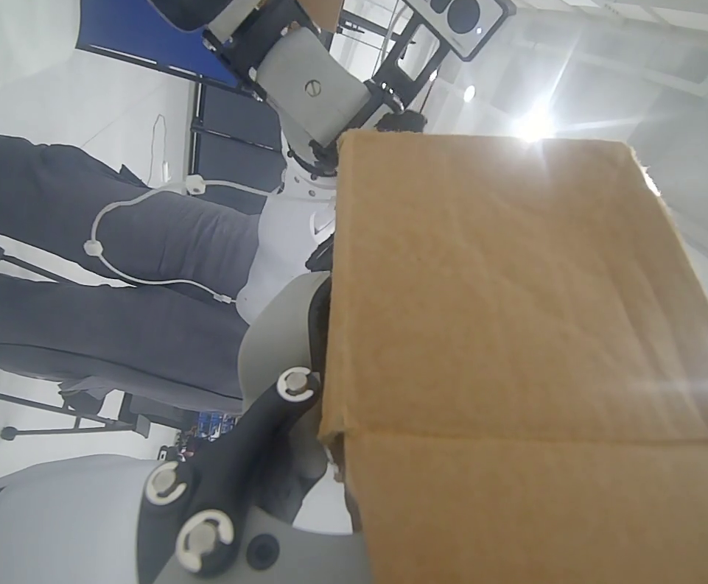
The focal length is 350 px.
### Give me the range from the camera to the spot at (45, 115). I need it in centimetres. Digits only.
134

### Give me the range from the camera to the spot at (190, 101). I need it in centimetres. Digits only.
367

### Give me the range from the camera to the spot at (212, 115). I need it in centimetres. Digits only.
375

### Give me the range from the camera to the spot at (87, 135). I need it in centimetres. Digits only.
171

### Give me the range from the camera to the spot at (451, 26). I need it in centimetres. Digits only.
21

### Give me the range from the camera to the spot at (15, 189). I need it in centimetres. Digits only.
61

